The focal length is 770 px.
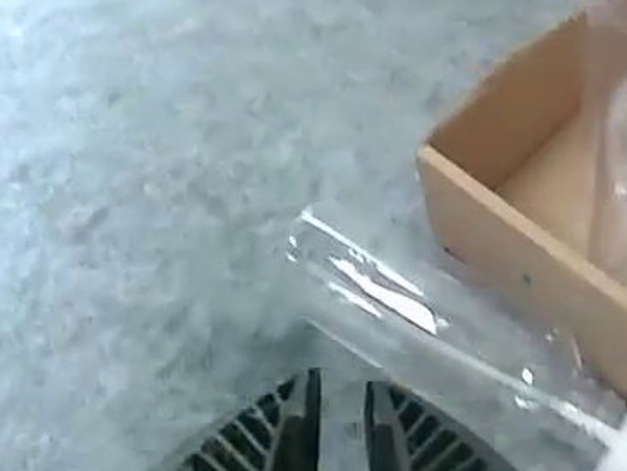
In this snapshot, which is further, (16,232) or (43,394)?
(16,232)

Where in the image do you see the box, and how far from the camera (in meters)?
(524, 276), 0.241 meters

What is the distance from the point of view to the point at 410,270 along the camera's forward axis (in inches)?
11.11

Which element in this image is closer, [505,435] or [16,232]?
[505,435]

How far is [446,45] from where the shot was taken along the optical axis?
339 mm

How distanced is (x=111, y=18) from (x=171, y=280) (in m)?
0.163

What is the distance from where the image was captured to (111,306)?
0.307 m

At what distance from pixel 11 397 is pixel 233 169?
12.0 cm

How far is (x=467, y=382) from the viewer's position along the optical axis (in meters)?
0.254

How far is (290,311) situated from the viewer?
11.26 inches

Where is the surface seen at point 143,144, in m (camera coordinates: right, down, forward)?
(-0.073, -0.040, 0.351)

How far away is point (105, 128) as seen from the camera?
1.183 ft

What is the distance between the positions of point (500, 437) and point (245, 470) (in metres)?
0.155

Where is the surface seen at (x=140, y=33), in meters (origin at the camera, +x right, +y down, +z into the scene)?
(-0.083, -0.097, 0.391)

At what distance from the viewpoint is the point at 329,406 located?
0.262m

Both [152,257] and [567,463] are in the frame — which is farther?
[152,257]

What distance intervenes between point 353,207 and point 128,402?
10.9 centimetres

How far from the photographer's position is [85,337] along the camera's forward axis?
30.2cm
